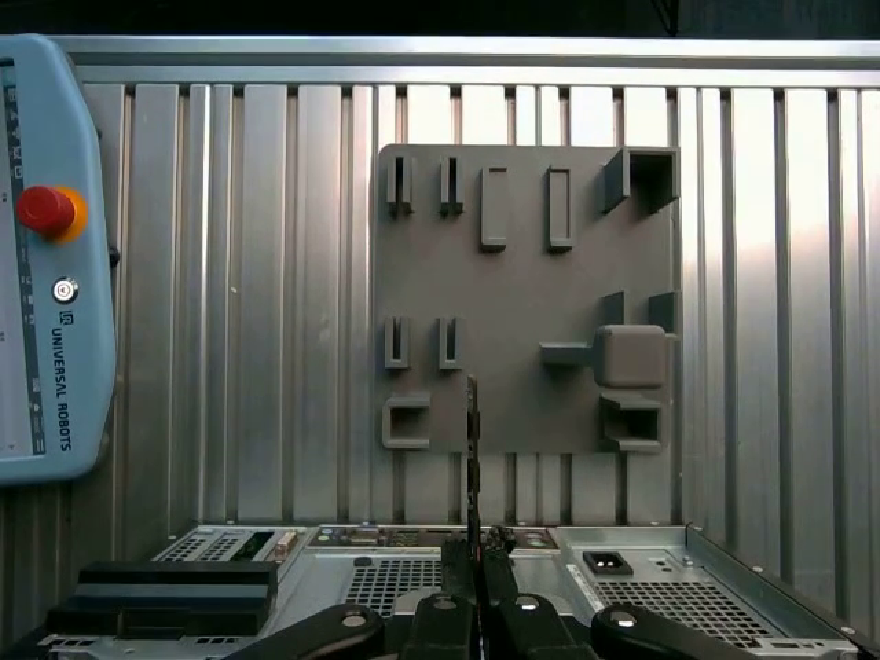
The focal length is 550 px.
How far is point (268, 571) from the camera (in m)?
0.25
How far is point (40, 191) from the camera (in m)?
0.33
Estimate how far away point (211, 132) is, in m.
0.39
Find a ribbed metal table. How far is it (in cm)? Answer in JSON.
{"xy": [249, 301], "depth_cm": 38.7}
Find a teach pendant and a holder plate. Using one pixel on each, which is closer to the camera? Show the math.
Teach pendant: pixel (57, 263), depth ~ 34.7 cm
Holder plate: pixel (521, 301), depth ~ 38.2 cm
Depths: 34.7 < 38.2
Answer: teach pendant
